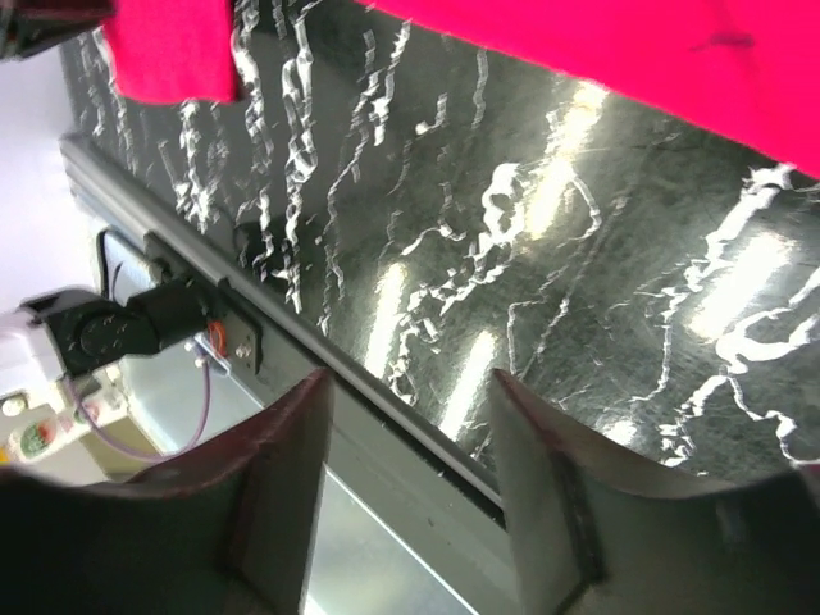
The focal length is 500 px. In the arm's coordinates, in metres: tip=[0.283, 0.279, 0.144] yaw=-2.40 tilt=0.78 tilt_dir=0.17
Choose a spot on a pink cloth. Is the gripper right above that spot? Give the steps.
Pink cloth: at (169, 45)
Going straight down, the gripper lands at: (589, 254)
Error right in the picture: about -0.347 m
Error up in the picture: about 0.094 m
Picture right, in the arm's axes = (cos(yaw), sin(yaw)) = (cos(-2.40), sin(-2.40)) = (-0.737, -0.675)
Picture up, in the arm's axes = (-sin(yaw), cos(yaw)) = (0.675, -0.737)
Move = error right * picture right + error up * picture up = -0.347 * (-0.737, -0.675) + 0.094 * (0.675, -0.737) = (0.319, 0.165) m
New position = tip + move = (0.283, 0.279) + (0.319, 0.165) = (0.602, 0.444) m
Distance to move = sqrt(0.319^2 + 0.165^2) = 0.359 m
Lined up (within 0.02 m)? 0.359 >= 0.02, so no
